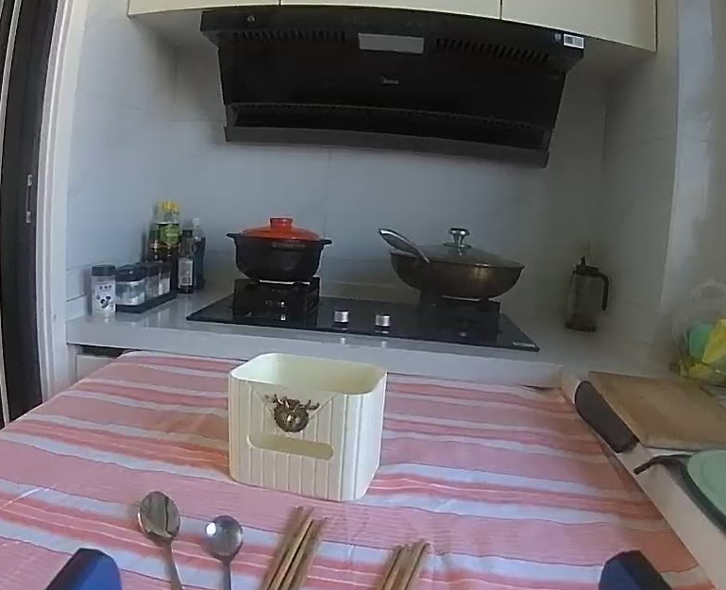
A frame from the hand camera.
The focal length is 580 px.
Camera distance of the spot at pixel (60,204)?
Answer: Looks like 1.06 m.
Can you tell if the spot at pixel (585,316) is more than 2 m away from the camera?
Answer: nope
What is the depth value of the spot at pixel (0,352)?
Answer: About 1.07 m from the camera.
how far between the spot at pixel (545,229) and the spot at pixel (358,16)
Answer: 0.80 m or so.
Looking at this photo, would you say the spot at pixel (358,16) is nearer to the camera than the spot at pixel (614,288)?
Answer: yep
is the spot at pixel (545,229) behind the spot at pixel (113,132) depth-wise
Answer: yep
